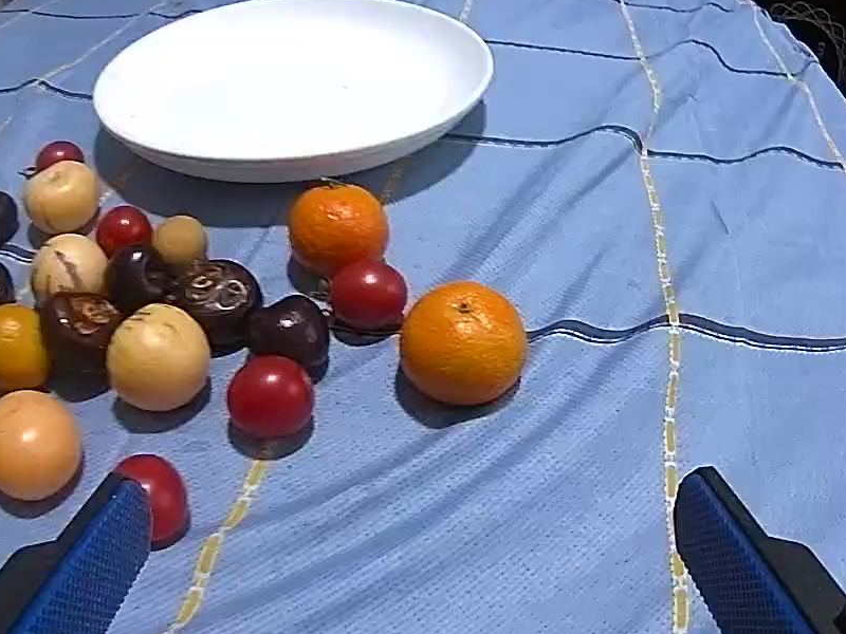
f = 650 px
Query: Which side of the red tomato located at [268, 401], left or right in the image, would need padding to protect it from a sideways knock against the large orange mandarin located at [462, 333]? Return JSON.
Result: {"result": "right"}
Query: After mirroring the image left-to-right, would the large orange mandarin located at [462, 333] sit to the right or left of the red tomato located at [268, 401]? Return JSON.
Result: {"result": "left"}
